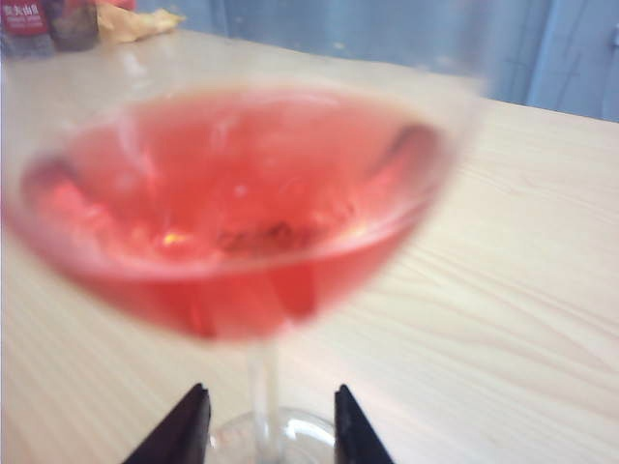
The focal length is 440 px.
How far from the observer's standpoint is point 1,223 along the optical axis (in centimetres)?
30.2

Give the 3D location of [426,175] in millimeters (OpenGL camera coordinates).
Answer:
(90, 45, -357)

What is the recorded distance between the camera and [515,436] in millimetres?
170

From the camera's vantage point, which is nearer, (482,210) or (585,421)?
(585,421)

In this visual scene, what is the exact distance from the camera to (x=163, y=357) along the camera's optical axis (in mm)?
204

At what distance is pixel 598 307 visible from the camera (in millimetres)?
228

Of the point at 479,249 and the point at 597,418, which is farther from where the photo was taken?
the point at 479,249

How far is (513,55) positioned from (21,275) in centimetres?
160.6

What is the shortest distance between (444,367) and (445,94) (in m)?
0.426

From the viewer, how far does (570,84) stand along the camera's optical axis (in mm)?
1416

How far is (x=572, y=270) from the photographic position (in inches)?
9.98

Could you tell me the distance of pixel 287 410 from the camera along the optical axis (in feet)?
0.589

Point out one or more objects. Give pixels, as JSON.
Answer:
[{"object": "goblet", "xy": [233, 222]}]

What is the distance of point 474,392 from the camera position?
0.611 feet

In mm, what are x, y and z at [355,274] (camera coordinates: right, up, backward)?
(23, -25, -253)

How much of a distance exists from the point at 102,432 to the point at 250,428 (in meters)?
0.058

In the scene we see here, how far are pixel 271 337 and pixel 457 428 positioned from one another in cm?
9.0

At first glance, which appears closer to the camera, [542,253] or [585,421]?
[585,421]
